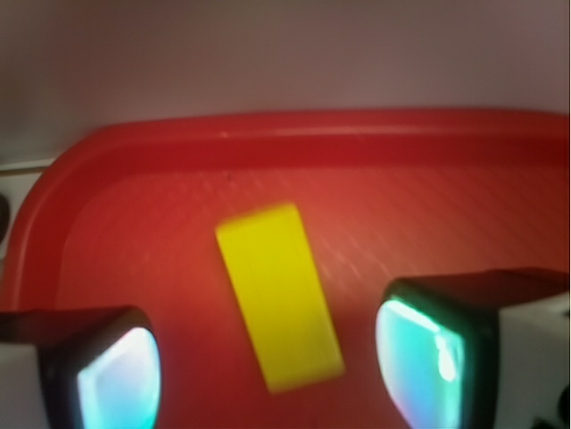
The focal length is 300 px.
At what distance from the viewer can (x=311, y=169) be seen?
13.3 cm

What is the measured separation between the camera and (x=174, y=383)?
0.372 ft

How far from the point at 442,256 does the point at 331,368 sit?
0.211ft

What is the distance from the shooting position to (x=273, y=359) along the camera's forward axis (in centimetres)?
11.0

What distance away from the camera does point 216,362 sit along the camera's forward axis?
11.5 centimetres

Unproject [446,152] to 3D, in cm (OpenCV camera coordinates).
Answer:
(7.7, -2.9, 12.7)

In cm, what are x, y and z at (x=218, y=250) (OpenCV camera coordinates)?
(-2.3, 1.4, 12.6)

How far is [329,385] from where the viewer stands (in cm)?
10.9

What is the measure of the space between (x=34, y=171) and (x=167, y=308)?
0.367 feet

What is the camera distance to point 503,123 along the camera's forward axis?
0.408 ft

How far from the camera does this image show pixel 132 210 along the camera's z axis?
0.442 ft

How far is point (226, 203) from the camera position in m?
0.132

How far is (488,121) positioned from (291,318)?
0.122 m

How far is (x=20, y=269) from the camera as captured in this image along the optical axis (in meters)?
0.121

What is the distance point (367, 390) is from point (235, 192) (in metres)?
0.096

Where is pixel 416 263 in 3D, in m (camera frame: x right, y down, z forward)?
(0.060, 0.018, 0.119)

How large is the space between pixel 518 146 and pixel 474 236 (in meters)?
0.049

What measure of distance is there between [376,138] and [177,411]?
0.138 meters
